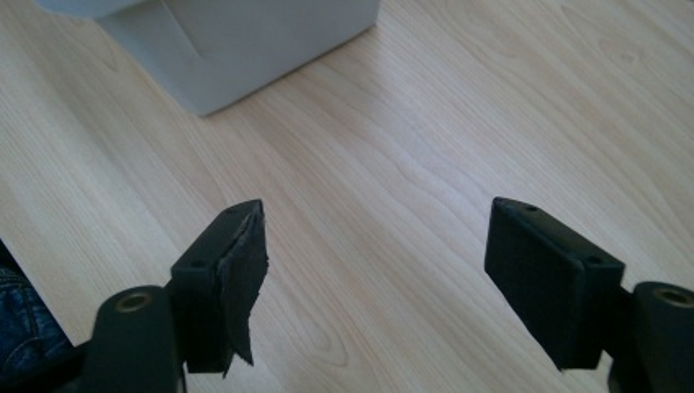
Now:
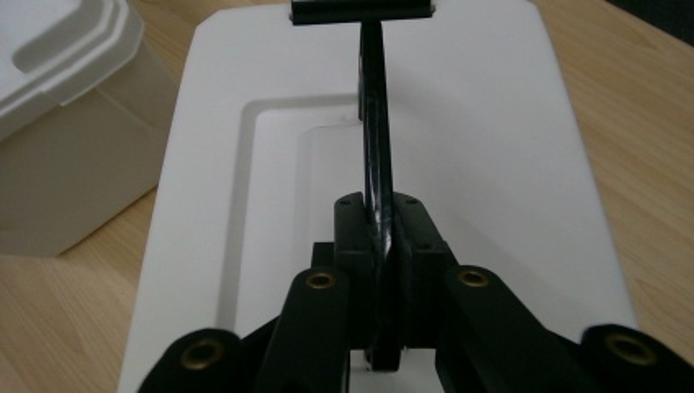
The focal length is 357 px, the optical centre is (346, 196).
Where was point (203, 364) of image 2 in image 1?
on the gripper
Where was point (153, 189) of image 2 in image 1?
[308, 65]
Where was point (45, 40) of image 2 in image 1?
out of view
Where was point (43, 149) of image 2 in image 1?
out of view
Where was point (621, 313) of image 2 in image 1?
out of view
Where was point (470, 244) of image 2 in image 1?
out of view
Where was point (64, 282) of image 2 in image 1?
[209, 145]
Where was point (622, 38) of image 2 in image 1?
out of view
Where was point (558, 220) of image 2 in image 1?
out of view
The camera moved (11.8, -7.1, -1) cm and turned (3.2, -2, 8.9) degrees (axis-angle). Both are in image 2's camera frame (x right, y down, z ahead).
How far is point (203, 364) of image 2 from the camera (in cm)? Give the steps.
In image 1: it moves with the camera, so can't triangulate
Depth ~ 5.3 cm
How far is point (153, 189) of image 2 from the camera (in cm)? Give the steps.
In image 1: (308, 65)
Lens distortion: small
Corrected for the turn = (308, 65) rotated by (-3.2, 2, -8.9) degrees = (303, 94)
Parallax in x = 303 - 153 = 150 px
Pixels from centre = 303 - 346 = -43 px
Depth = (focal length * move right - pixels from centre * move ahead) / parallax = (357 * 11.8 - (-43) * (-1)) / 150 = (4212.6 - 43) / 150 = 4169.6 / 150 = 27.8 cm
